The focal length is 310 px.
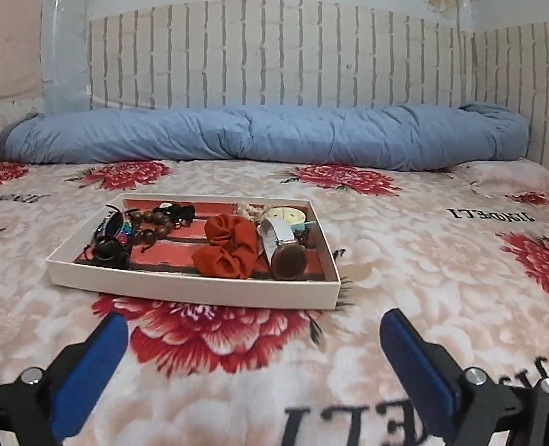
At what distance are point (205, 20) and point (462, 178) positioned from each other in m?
1.153

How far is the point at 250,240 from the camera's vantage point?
35.6 centimetres

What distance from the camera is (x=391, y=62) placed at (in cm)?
114.9

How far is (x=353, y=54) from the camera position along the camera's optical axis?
3.742 ft

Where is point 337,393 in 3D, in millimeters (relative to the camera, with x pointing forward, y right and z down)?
(211, 51, 133)

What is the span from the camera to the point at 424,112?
887mm

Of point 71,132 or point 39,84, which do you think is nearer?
point 71,132

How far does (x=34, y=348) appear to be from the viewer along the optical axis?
206mm

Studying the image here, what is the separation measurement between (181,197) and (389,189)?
0.469 meters

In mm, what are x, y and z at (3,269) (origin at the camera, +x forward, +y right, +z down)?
(301, -375, 67)

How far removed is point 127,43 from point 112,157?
664 mm

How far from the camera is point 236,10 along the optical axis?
1.059m

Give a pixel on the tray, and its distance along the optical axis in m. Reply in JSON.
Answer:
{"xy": [201, 290], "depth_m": 0.293}

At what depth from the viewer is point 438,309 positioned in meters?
0.297

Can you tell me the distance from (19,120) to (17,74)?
0.695ft

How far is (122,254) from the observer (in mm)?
320

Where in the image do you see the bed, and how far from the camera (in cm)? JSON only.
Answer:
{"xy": [251, 417], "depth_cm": 18.8}

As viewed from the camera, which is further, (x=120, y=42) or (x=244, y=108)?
(x=120, y=42)
